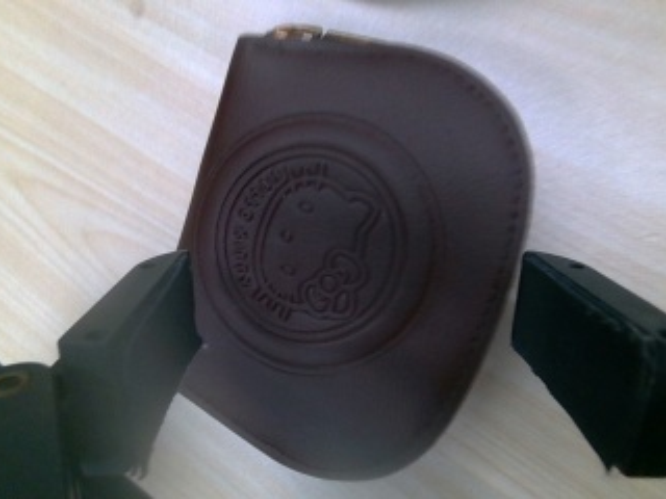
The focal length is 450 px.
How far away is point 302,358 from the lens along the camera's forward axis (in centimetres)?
11.4

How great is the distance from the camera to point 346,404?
11.2 centimetres

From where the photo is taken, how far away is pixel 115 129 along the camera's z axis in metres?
0.157

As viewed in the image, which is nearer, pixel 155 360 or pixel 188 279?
pixel 155 360

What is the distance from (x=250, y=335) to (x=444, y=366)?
49mm

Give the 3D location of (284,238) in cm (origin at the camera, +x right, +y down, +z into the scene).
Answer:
(-1.2, -0.3, 11.4)

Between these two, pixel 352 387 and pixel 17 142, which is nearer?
pixel 352 387

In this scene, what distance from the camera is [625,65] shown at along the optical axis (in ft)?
0.378

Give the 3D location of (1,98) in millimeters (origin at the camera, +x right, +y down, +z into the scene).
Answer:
(-131, -60, 171)

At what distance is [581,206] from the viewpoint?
0.121 meters

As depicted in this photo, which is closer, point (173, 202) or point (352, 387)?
point (352, 387)

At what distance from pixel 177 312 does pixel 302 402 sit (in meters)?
0.043

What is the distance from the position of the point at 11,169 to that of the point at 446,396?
0.590 feet

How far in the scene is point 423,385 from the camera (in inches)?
4.19

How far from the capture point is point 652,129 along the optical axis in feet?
0.378

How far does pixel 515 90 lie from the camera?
123 millimetres

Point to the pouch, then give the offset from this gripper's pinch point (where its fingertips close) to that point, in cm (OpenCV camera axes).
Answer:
(363, 271), offset (0.3, -0.1, -0.3)

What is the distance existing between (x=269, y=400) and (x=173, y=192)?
0.079m
